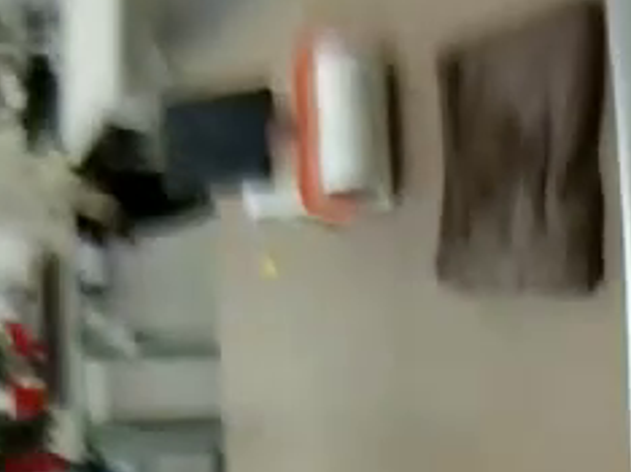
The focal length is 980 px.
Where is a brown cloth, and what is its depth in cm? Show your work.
Position in the image: (527, 93)
Edge pixels: (520, 293), (523, 23)
Size in the image = sqrt((523 - 520)^2 + (293 - 23)^2) = 270 px
Real size: about 16.0 cm
Distance = focal length * real size / size in the image = 980 * 16.0 / 270 = 58.1 cm
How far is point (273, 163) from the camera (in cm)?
74.1
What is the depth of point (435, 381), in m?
0.684
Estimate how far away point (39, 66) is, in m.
5.125
